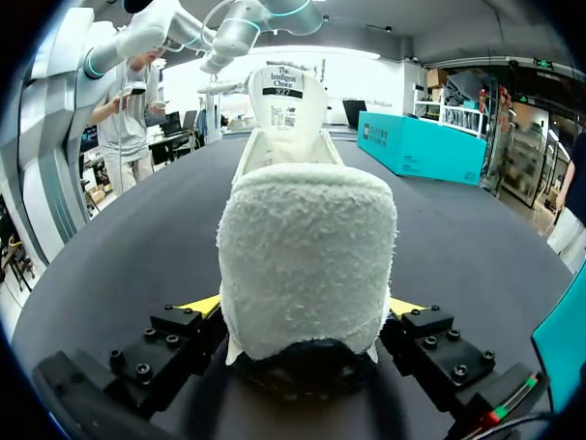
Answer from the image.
Prompt: Estimate the camera's range to the shoe @ x=308, y=237. Use cm. Use a full sentence.
Response: The shoe @ x=308, y=237 has a depth from the camera of 5 cm.

Prompt: Find the distance between the spot at x=475, y=188 and the camera. Use cm. Use a full sentence.
Response: The depth of the spot at x=475, y=188 is 39 cm.

Prompt: Estimate the camera's range to the spot at x=405, y=89. Use cm. Use a full sentence.
Response: The distance from the camera to the spot at x=405, y=89 is 346 cm.

Prompt: Tell me by how much the spot at x=428, y=115 is farther from the camera than the spot at x=291, y=70. Use cm. Use a full sentence.
Response: The offset in depth of the spot at x=428, y=115 relative to the spot at x=291, y=70 is 324 cm.

Prompt: Say the depth of the spot at x=456, y=271. Use cm. Use a full sentence.
Response: In this image, the depth of the spot at x=456, y=271 is roughly 16 cm.

